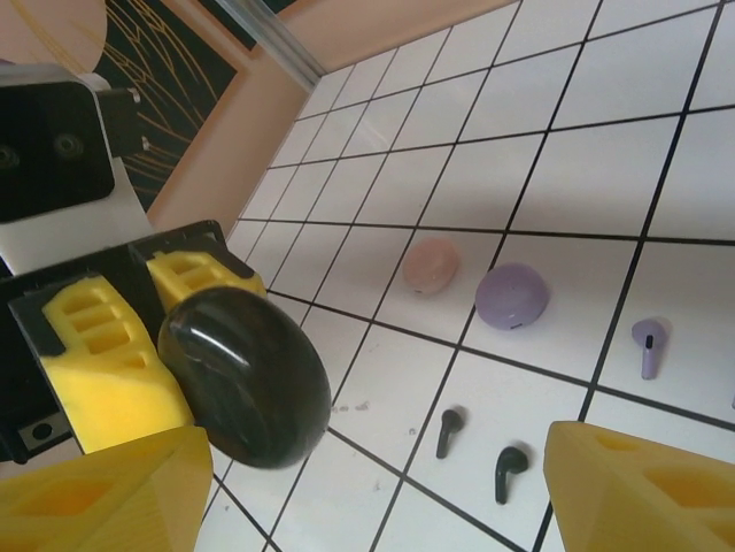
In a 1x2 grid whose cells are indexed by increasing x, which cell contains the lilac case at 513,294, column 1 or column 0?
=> Column 1.
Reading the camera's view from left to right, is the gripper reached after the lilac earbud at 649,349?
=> No.
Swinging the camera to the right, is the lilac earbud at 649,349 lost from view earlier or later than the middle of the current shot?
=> Later.
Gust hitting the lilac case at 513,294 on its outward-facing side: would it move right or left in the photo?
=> Left.
